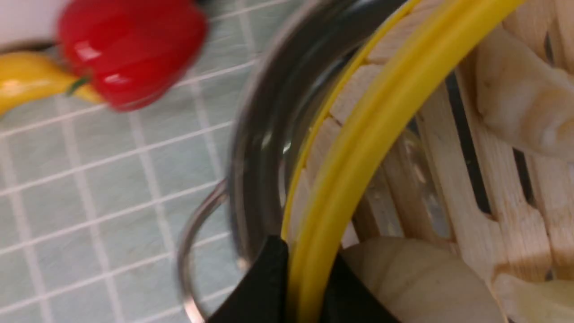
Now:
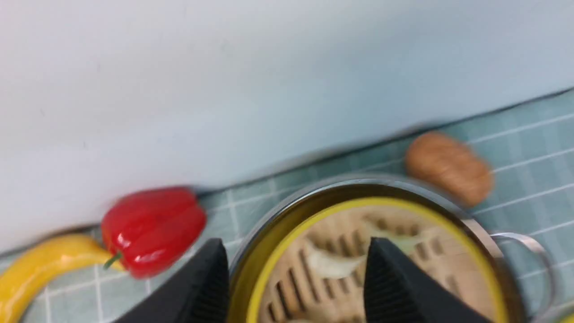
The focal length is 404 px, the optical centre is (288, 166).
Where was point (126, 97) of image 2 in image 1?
out of view
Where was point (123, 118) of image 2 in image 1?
out of view
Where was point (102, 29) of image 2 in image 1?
out of view
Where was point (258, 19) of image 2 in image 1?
out of view
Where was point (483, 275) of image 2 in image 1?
out of view
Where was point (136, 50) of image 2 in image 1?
out of view
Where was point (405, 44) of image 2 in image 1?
out of view
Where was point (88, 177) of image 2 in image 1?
out of view
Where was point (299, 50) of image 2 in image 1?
out of view
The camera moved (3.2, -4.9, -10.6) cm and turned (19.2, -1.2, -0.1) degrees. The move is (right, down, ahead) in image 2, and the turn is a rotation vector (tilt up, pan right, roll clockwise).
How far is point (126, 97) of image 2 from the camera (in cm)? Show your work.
Match in image 1: out of view, so can't triangulate
Estimated depth ≈ 22.2 cm
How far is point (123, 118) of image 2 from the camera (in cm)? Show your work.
Match in image 1: out of view, so can't triangulate
Estimated depth ≈ 24.3 cm
